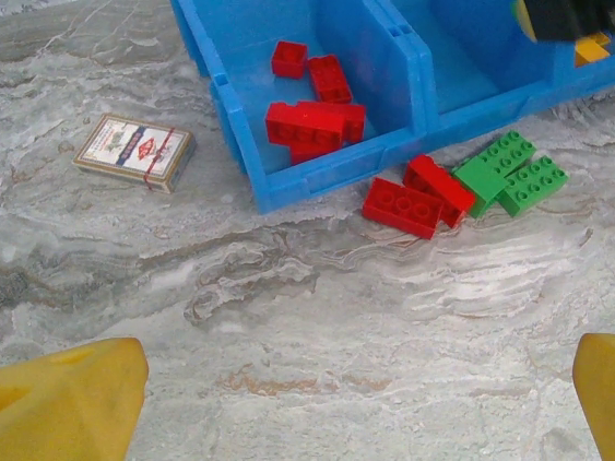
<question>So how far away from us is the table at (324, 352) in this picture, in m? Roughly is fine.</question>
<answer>0.32 metres</answer>
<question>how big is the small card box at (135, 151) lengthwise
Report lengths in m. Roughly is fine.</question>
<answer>0.09 metres</answer>
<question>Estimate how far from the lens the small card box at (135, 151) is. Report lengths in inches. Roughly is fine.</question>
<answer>15 inches</answer>
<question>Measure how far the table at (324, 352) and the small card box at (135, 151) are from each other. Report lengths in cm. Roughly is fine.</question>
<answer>24 centimetres</answer>
